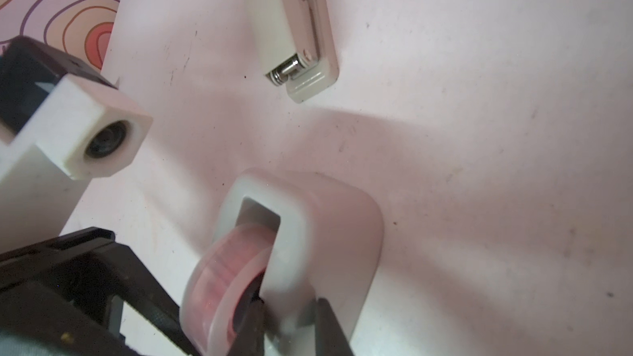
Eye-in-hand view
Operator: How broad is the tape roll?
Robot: 2.2 cm
